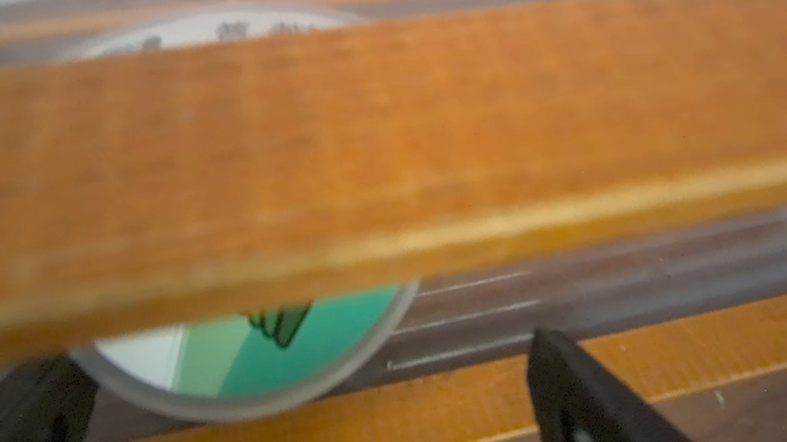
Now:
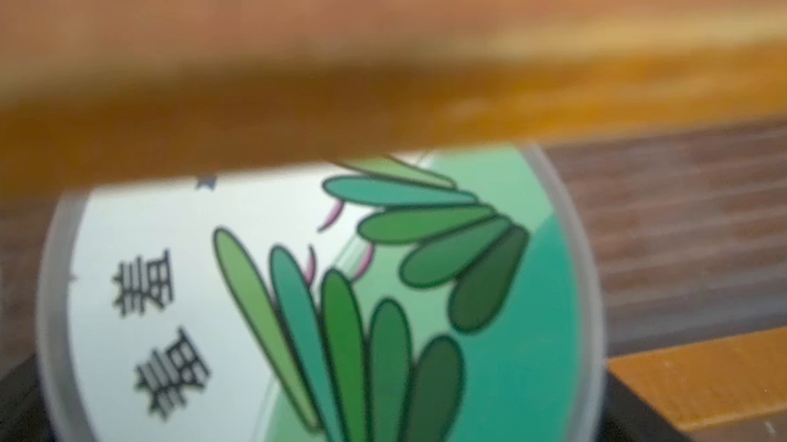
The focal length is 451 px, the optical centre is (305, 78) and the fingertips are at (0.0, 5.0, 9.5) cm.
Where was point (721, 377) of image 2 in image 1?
[671, 357]
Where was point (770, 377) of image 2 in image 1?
[716, 355]
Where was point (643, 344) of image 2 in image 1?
[604, 328]
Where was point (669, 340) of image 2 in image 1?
[627, 323]
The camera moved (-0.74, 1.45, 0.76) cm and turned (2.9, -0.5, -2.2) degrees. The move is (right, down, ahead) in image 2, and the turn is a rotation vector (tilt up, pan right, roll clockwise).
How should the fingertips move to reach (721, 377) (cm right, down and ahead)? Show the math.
In image 1: (671, 357)
Lens distortion: small
Without the rotation = (671, 357) rotated by (-2.9, 0.5, 2.2) degrees = (679, 407)
Disparity in x = 679 − 721 = -42 px
Pixels from centre = 679 − 305 = 374 px
Depth = (focal length × move right − pixels from centre × move ahead) ÷ disparity = (451 × (-0.74) − 374 × 0.76) ÷ (-42) = (-333.74 − 284.24) ÷ (-42) = -617.98 ÷ (-42) = 14.7 cm
Right of the camera ≈ 13.6 cm
Down from the camera ≈ 9.1 cm
Offset = (right, down, depth) − fingertips = (13.6, 9.1, 14.7) − (0.0, 5.0, 9.5) = (13.6, 4.1, 5.2) cm
Would closing now pinch that exact spot? no
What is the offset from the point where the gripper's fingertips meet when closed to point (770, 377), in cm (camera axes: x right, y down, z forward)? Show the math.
In image 1: (716, 355)
Lens distortion: small
Without the rotation = (716, 355) rotated by (-2.9, 0.5, 2.2) degrees = (726, 407)
Disparity in x = 726 − 770 = -44 px
Pixels from centre = 726 − 305 = 421 px
Depth = (focal length × move right − pixels from centre × move ahead) ÷ disparity = (451 × (-0.74) − 421 × 0.76) ÷ (-44) = (-333.74 − 319.96) ÷ (-44) = -653.7 ÷ (-44) = 14.9 cm
Right of the camera ≈ 15.5 cm
Down from the camera ≈ 9.2 cm
Offset = (right, down, depth) − fingertips = (15.5, 9.2, 14.9) − (0.0, 5.0, 9.5) = (15.5, 4.2, 5.4) cm
Would closing now pinch that exact spot? no
